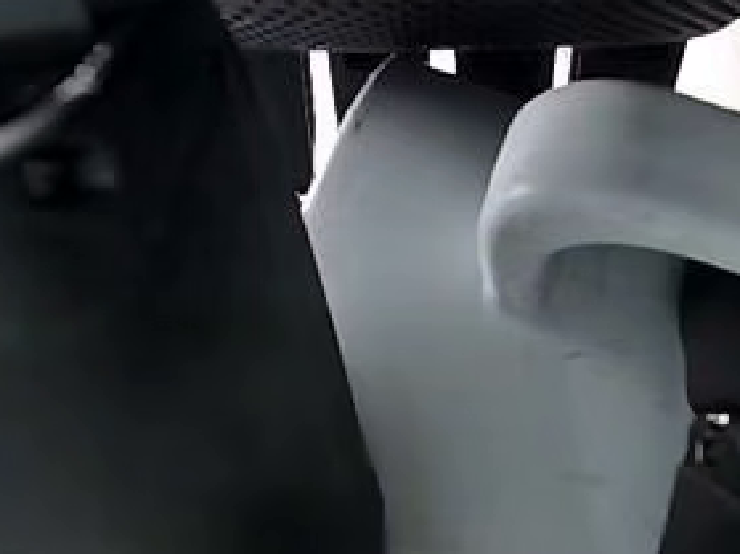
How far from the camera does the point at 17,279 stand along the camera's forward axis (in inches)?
2.04

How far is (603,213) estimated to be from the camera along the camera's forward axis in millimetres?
62

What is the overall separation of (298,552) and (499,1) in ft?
0.154

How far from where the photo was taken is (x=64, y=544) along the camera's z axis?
5.9 centimetres

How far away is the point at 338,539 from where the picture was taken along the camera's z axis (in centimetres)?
6.8

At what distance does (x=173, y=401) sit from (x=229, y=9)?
2.8cm

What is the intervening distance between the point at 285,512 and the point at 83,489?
1.5 centimetres

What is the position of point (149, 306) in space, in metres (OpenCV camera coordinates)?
(-0.014, 0.002, 0.055)

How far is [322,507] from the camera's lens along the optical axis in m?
0.067

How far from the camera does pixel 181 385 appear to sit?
0.057m

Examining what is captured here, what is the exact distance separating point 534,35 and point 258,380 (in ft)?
0.112

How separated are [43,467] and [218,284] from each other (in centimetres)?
1.7

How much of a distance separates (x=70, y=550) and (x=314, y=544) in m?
0.018

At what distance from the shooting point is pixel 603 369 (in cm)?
7.5

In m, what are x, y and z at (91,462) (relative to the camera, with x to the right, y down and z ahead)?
(-0.019, 0.013, 0.057)

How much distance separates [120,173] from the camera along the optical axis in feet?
0.172

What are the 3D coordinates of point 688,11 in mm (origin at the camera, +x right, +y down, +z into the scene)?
(24, -20, 58)

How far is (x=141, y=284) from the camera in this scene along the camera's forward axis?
54 millimetres
